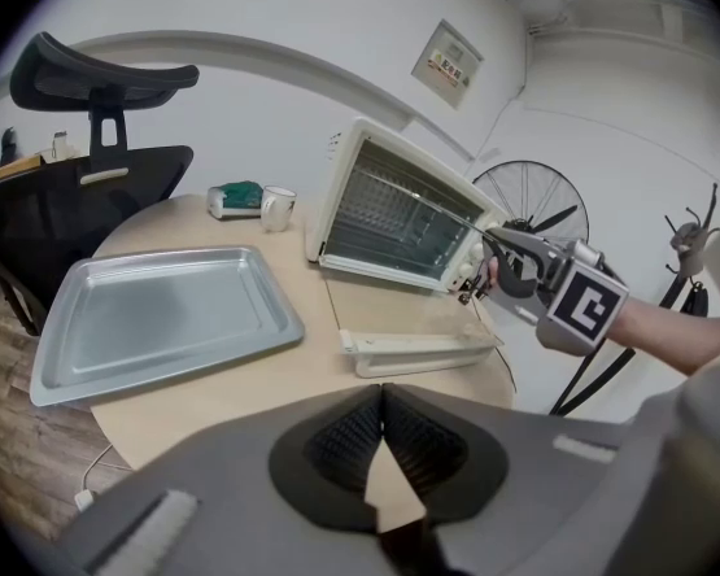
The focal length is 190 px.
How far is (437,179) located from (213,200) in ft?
1.597

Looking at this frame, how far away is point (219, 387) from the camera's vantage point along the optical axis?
15.3 centimetres

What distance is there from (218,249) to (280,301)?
151 millimetres

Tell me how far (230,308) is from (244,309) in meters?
0.019

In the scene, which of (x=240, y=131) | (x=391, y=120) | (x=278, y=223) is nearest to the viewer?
(x=278, y=223)

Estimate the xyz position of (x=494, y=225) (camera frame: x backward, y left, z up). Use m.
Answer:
(-0.394, -0.320, 0.153)

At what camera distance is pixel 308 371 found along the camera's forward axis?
0.204 m

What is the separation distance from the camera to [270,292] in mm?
261

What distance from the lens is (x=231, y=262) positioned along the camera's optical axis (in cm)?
29.6

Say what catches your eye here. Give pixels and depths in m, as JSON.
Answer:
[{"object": "lowered door", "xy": [410, 347], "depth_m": 0.215}]

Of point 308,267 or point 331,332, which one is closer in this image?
point 331,332

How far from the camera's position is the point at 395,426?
3.64 inches

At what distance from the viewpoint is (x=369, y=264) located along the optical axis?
41.0cm

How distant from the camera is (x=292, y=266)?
359mm

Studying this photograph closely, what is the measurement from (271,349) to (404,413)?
0.570ft

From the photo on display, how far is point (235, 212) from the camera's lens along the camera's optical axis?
0.406 metres

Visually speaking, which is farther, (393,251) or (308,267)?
(393,251)

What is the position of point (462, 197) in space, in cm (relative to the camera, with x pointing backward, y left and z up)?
(-37.1, -22.0, 19.8)
